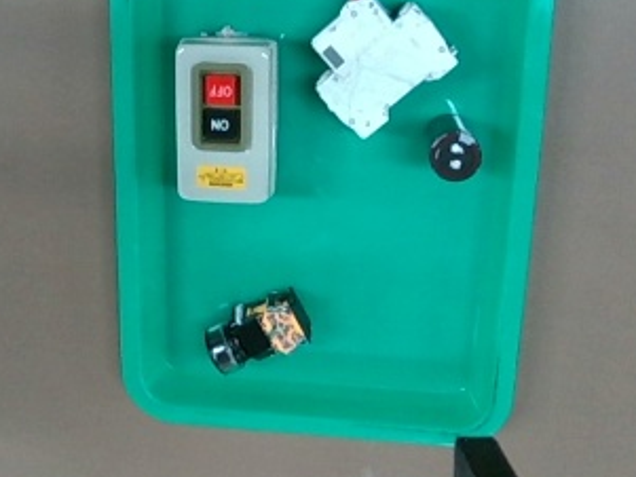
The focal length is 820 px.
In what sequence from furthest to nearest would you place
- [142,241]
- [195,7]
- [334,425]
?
[334,425] → [142,241] → [195,7]

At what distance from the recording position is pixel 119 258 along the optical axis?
1.774ft

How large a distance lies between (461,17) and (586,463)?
12.82 inches

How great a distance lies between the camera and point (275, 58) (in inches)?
18.82

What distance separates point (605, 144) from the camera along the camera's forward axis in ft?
1.702

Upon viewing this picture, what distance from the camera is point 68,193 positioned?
555 millimetres

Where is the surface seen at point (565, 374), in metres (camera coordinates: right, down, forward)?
(0.167, 0.091, 0.579)

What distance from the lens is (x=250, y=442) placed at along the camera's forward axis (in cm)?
61.6

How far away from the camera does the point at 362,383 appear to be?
590 mm

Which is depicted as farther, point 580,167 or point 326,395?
point 326,395

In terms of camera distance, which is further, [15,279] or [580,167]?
[15,279]

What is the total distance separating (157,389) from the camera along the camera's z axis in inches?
22.81

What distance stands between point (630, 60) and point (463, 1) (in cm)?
10.7

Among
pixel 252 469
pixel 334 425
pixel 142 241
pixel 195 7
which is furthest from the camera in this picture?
pixel 252 469

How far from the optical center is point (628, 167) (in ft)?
1.716

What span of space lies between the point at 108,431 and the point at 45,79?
10.57 inches

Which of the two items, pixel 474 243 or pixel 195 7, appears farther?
pixel 474 243

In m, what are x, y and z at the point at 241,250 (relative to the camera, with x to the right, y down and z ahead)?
(-0.052, 0.007, 0.562)

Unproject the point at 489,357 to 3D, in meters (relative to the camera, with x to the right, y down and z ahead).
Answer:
(0.112, 0.077, 0.560)

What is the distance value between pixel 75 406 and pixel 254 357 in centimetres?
15.5

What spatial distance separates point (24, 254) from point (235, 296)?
15.3 centimetres

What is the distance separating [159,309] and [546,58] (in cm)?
30.3

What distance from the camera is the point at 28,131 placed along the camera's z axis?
0.540 meters
